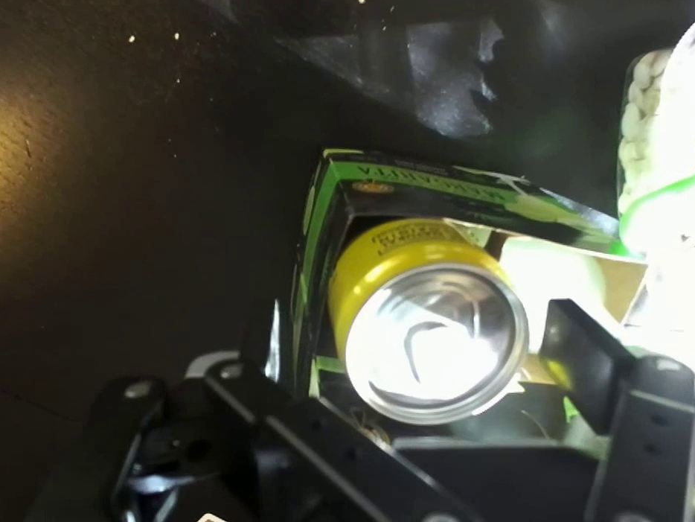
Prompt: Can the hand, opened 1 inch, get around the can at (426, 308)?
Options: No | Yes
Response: No

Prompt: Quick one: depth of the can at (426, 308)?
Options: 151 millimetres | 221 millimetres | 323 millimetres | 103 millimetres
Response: 151 millimetres

